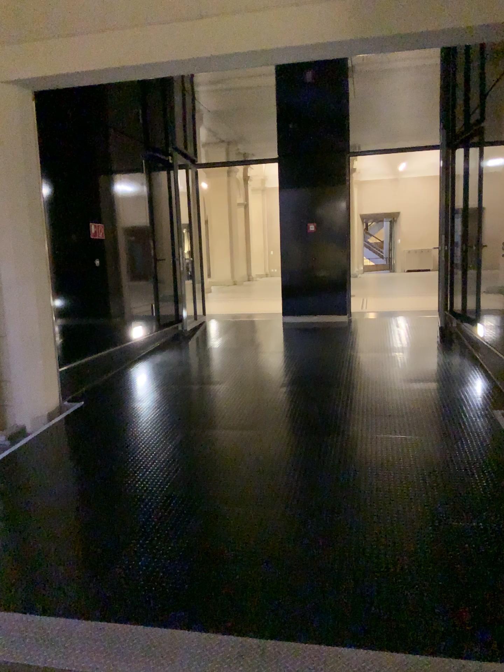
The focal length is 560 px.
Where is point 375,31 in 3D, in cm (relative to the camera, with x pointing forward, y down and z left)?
(395, -210, -88)

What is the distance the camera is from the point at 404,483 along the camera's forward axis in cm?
330

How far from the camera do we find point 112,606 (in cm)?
237

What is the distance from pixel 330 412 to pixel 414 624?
239 centimetres

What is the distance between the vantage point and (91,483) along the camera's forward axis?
3523 mm

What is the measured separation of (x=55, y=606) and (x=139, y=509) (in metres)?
0.80

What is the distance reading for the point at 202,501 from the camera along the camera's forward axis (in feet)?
10.6

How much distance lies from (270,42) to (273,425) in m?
2.87

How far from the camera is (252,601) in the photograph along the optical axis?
7.69ft

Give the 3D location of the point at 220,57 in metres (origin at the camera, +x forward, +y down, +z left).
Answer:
(4.24, -2.05, 0.23)

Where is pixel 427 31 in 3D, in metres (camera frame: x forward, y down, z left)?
(3.90, -2.07, -1.23)

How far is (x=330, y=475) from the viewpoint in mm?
3473

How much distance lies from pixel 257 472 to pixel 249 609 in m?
1.31

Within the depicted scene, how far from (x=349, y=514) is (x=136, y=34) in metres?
3.78

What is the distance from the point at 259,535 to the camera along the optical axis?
2854 millimetres

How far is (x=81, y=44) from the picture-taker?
4.29 metres

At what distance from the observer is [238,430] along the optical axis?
4238 mm
